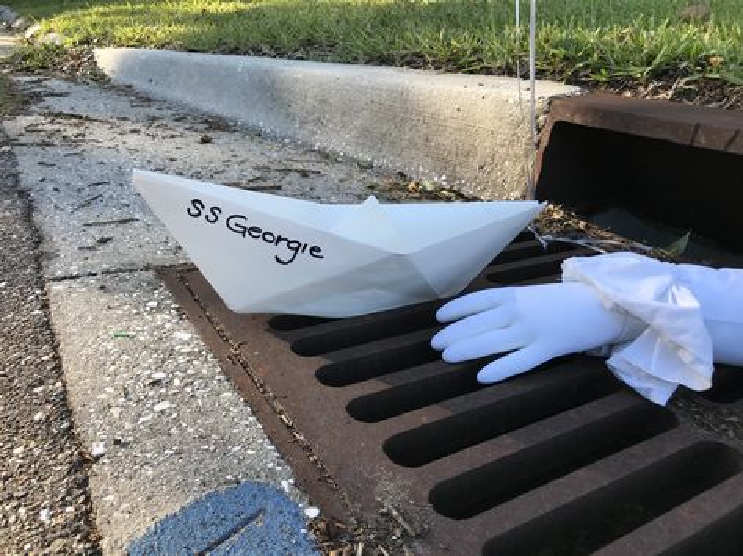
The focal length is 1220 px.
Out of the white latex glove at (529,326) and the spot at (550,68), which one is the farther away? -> The spot at (550,68), by depth.
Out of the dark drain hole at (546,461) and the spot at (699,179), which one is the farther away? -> The spot at (699,179), by depth.
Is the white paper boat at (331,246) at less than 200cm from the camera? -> yes
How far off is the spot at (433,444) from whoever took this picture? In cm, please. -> The camera is 79.6cm from the spot at (433,444).
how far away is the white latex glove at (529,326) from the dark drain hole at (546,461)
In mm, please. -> ~113mm
